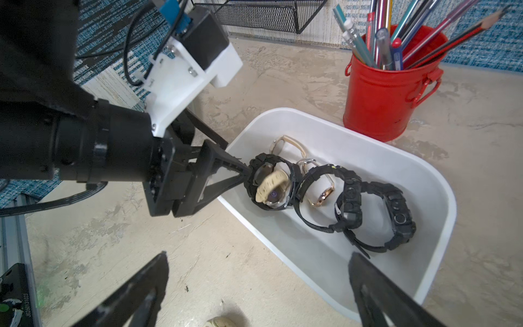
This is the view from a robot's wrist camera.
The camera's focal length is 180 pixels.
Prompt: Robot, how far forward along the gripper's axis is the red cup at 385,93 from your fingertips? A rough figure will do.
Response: 18 cm in the pointing direction.

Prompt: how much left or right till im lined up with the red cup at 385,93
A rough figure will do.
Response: From here, 15 cm right.

